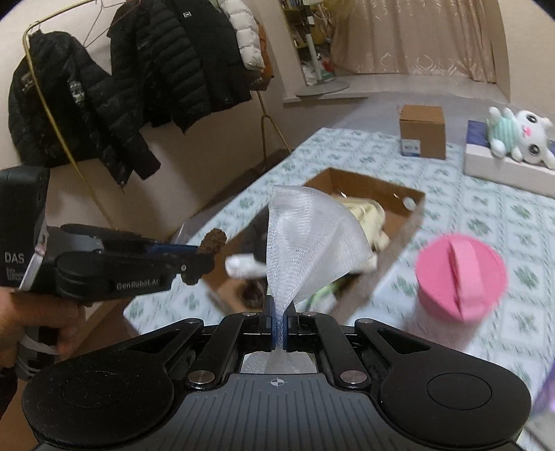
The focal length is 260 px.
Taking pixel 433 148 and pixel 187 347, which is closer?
pixel 187 347

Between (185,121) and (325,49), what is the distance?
1.604m

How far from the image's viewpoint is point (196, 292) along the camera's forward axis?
1.455 feet

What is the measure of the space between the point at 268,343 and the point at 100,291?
0.118 m

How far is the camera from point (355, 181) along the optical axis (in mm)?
477

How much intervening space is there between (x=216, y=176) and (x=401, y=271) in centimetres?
146.1

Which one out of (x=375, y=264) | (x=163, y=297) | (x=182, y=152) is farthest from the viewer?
(x=182, y=152)

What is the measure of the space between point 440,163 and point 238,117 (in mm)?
1353

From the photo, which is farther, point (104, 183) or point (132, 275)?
point (104, 183)

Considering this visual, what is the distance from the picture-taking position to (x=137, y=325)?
0.417 metres

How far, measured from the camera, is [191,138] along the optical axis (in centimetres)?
139.4

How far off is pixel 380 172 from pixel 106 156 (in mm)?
909

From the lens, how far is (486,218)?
1.198 ft

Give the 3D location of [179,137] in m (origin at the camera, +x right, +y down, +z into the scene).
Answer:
(-0.565, -0.592, 1.344)

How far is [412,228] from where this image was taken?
37.3 cm

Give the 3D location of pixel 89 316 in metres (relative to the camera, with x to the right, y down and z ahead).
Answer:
(-1.079, 0.443, 1.158)

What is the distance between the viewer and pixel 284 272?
5.29 inches

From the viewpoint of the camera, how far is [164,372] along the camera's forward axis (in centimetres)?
5.5

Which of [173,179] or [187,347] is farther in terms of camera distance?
[173,179]

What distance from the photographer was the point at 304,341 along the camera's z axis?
9.1 cm

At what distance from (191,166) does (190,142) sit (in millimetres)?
147

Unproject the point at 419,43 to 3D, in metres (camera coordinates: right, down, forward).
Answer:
(1.082, -1.496, 1.319)

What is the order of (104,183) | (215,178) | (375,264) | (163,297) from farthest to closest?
(215,178) → (104,183) → (163,297) → (375,264)
